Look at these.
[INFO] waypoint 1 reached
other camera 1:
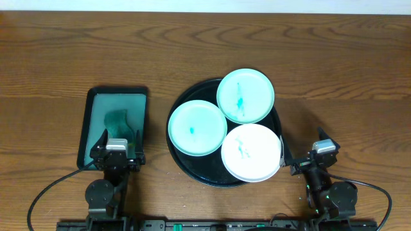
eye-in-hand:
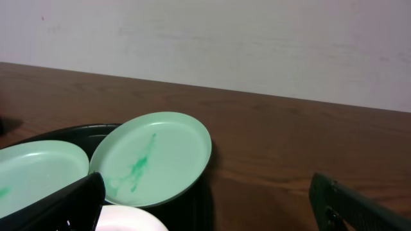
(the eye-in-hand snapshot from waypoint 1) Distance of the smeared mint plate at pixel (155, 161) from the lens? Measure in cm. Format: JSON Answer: {"result_cm": 31.9}
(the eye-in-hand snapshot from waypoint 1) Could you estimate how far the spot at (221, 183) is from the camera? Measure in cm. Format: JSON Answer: {"result_cm": 31.2}
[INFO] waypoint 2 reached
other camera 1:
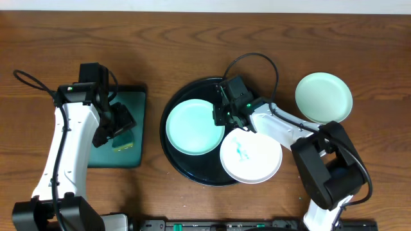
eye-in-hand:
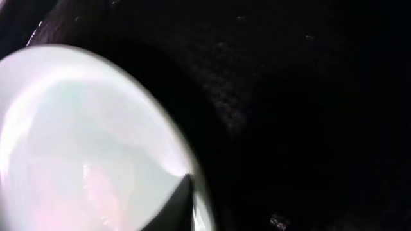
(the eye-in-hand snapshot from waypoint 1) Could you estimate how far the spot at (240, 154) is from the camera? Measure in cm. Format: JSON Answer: {"result_cm": 36.9}
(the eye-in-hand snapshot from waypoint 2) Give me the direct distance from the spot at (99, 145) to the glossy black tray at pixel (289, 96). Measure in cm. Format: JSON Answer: {"result_cm": 10.6}
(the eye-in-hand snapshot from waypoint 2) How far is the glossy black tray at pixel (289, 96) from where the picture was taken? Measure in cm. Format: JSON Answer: {"result_cm": 8.5}
